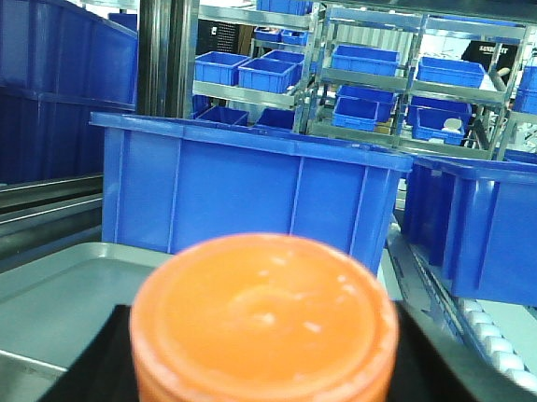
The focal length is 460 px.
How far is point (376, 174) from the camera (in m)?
0.475
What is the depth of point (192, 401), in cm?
6.9
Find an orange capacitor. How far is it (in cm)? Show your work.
Pixel: (263, 321)
Opposite edges: (131, 340), (398, 340)
Span in the image = 398 − 131 = 267 px
True span ≈ 4.6 cm
Distance = focal length × true span ÷ span in the image = 460 × 4.6 ÷ 267 = 7.9 cm
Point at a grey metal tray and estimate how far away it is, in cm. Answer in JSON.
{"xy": [39, 298], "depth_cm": 42.5}
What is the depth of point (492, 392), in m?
0.074
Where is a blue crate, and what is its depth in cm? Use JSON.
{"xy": [235, 186], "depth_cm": 52.0}
